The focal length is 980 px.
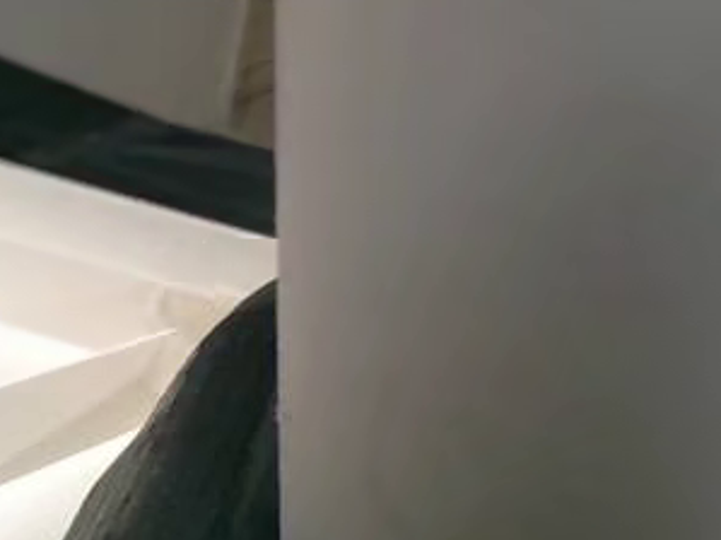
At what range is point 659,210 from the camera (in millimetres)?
50

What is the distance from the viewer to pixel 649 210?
50 millimetres

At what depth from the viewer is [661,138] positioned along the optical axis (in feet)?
0.160

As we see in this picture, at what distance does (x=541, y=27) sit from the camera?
0.160 ft

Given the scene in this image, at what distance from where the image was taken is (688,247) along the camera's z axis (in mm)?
51

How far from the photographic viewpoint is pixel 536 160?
0.051 metres

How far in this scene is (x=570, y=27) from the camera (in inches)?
1.90

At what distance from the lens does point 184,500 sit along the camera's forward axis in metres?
0.063
